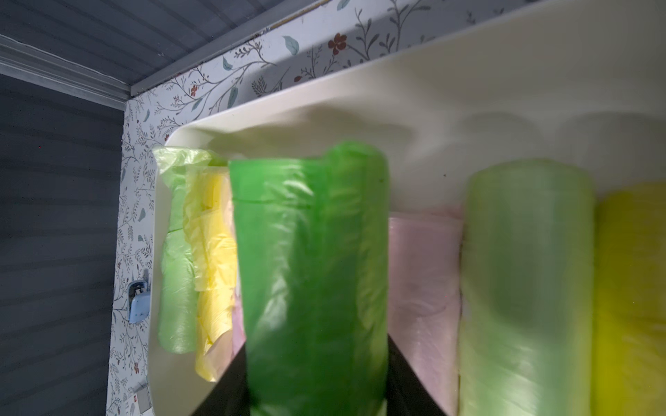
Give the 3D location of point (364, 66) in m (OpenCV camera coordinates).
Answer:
(0.020, -0.062, 0.113)

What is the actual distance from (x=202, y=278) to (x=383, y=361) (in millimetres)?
128

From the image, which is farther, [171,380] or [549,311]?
[171,380]

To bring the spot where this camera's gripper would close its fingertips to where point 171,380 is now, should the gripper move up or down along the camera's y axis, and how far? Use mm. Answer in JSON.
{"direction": "down", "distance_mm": 106}

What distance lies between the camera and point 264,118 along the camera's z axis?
0.172m

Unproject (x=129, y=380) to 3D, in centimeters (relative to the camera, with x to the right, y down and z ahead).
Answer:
(-34.3, 29.4, 41.5)

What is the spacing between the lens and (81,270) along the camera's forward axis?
485mm

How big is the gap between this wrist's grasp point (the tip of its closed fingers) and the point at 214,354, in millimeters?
78

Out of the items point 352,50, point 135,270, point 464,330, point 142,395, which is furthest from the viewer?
point 135,270

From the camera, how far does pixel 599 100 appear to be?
0.378ft

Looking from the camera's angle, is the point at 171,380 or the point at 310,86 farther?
the point at 171,380

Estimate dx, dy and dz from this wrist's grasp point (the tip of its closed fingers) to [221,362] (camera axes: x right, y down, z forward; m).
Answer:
(-0.057, 0.032, 0.034)

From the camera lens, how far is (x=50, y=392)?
45.8cm

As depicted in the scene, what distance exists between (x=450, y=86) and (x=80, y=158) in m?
0.665

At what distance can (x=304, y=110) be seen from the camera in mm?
154

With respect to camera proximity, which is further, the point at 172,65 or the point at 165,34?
the point at 172,65

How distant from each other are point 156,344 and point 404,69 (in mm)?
292

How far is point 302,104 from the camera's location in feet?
0.487

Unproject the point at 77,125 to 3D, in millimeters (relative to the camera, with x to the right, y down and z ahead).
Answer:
(-494, -147, 470)

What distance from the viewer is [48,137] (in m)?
0.439

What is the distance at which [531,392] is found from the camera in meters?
0.097

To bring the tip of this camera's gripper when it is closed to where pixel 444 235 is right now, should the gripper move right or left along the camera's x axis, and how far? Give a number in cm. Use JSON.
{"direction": "right", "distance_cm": 6.1}

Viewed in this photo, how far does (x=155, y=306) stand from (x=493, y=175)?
284 mm

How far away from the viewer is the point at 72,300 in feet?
1.567

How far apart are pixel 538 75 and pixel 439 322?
120mm

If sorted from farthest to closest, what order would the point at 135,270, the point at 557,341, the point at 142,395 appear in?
the point at 135,270 > the point at 142,395 > the point at 557,341

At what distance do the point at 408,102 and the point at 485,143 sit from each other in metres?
0.055
